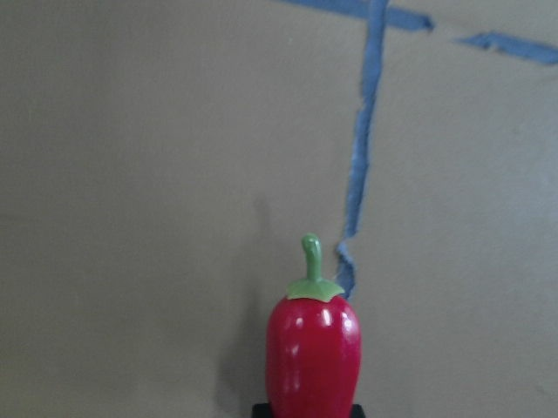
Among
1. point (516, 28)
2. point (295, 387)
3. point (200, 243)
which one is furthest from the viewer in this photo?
point (516, 28)

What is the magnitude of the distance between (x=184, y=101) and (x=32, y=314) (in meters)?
0.10

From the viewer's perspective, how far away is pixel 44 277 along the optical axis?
0.523ft

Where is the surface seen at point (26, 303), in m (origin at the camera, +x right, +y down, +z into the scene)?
(-0.099, 0.036, 0.158)

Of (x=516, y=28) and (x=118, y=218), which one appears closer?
(x=118, y=218)

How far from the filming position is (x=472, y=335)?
18.9 cm

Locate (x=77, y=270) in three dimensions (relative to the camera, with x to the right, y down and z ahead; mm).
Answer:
(-81, 24, 162)

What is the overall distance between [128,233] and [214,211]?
0.117 ft

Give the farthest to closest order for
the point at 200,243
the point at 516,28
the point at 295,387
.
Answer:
the point at 516,28 > the point at 200,243 > the point at 295,387

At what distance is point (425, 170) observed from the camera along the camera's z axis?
191mm

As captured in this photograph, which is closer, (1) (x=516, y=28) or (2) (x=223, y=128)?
(2) (x=223, y=128)

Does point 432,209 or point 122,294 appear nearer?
point 122,294

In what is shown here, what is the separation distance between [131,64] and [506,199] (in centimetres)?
18.4

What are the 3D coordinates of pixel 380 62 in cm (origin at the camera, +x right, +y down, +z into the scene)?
(4.7, -7.0, 19.0)

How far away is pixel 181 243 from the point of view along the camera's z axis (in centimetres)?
16.9

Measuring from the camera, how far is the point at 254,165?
177 millimetres

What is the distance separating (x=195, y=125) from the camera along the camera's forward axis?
0.569 feet

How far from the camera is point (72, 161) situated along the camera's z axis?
6.46 inches

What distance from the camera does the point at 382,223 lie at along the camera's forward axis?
18.5 cm

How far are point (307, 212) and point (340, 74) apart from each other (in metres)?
0.07

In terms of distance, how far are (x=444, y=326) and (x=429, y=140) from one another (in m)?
0.09

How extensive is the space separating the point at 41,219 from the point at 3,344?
0.163 ft

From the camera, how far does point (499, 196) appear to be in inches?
7.73
